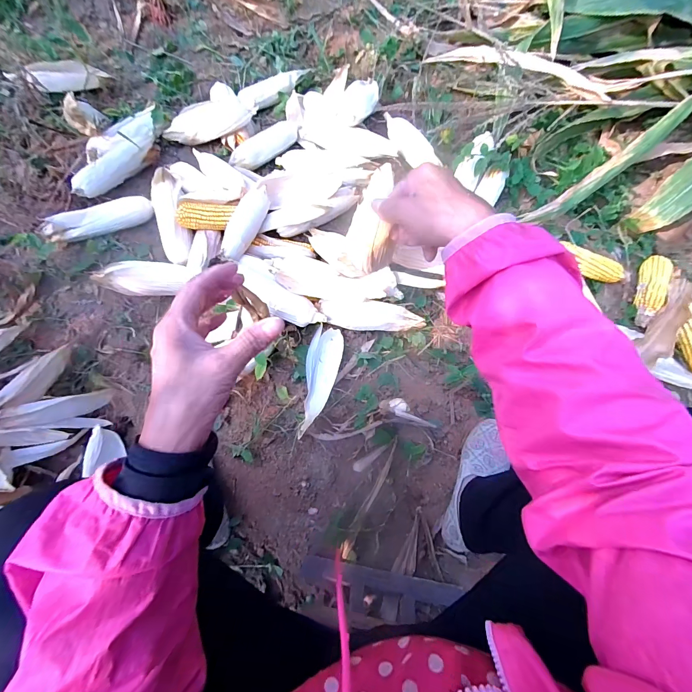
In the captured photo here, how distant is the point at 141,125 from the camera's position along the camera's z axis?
80.5 centimetres

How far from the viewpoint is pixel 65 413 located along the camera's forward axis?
66.2 cm

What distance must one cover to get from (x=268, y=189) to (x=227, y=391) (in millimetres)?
625

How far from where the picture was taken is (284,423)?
69.2 centimetres

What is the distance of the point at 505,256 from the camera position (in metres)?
0.253

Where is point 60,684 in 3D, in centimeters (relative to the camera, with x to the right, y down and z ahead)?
(-16.5, 19.5, 19.7)

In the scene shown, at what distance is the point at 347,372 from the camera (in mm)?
703

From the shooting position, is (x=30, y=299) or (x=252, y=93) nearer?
(x=30, y=299)

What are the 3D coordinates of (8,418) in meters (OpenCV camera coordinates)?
(-0.583, 0.126, 0.592)

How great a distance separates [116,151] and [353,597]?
102.0cm

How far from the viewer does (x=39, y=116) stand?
0.787m

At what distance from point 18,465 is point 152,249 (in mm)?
487

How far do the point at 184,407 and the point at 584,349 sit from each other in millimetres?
274

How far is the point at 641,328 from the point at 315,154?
2.748 ft

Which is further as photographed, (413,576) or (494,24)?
(494,24)

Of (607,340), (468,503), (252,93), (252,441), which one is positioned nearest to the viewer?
(607,340)

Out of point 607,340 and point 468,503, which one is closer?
point 607,340

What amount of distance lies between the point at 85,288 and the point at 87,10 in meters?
0.913

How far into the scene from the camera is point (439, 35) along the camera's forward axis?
93.0cm

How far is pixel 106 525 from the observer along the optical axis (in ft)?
0.708

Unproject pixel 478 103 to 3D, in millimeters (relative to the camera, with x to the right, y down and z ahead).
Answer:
(338, -619, 871)

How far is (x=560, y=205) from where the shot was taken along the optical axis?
2.341ft

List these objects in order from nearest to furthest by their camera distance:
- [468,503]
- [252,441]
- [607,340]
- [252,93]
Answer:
[607,340] → [468,503] → [252,441] → [252,93]
